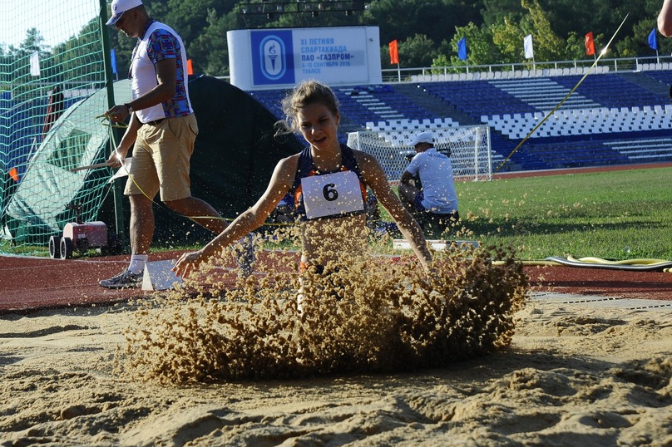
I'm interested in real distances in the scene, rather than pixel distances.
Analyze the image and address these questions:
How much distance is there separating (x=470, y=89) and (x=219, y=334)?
44924 millimetres

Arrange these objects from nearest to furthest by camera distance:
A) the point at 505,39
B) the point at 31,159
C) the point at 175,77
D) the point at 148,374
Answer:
the point at 148,374 → the point at 175,77 → the point at 31,159 → the point at 505,39

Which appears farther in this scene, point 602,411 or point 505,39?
point 505,39

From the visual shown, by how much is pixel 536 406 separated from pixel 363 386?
2.28 feet

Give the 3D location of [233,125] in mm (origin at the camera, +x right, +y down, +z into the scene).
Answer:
(-1293, -1230, 12023)

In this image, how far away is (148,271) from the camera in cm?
647

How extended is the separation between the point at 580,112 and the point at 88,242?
1450 inches

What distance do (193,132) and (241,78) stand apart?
1413 inches

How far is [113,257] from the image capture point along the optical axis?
10397 millimetres

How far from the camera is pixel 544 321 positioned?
15.0 feet

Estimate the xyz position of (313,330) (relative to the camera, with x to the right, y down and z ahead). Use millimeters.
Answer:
(-87, 405, 3644)

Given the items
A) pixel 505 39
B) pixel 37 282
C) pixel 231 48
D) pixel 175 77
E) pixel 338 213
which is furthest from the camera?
pixel 505 39

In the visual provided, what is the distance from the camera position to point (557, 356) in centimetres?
363

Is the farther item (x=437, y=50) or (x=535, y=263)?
(x=437, y=50)

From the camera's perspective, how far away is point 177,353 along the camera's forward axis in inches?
144

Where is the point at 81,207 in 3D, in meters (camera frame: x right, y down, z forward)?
(-3.05, -0.19, 11.44)

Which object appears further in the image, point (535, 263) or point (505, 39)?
point (505, 39)

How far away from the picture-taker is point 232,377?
12.0ft

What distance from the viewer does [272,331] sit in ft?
12.1

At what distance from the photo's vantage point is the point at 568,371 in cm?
325

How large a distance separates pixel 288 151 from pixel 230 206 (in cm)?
105

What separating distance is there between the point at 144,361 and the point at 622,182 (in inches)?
754

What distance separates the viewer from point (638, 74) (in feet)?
167
